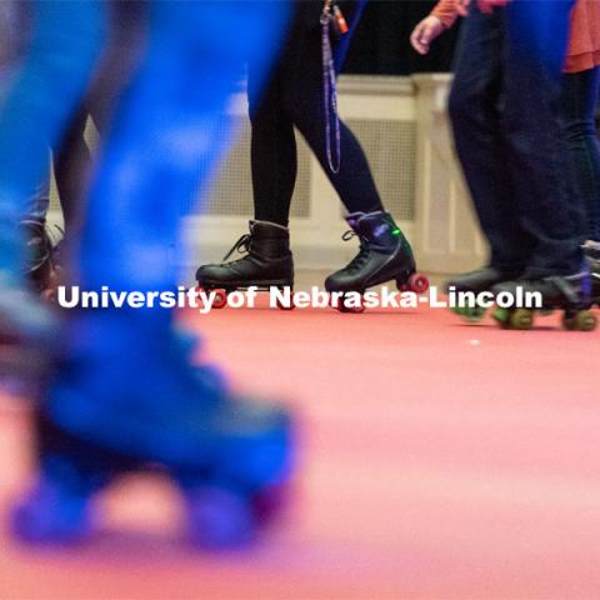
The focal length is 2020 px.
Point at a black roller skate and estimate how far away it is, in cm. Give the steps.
Location: (151, 438)
Edge pixels: (36, 418), (289, 463)
Size in pixels = sqrt((289 - 36)**2 + (463 - 418)**2) = 257 px
True size ~ 28.7 cm
Distance = focal length * true size / size in pixels = 2020 * 28.7 / 257 = 225.6 cm
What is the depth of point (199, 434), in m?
2.26
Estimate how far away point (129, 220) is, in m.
2.26
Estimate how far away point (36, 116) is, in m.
2.31
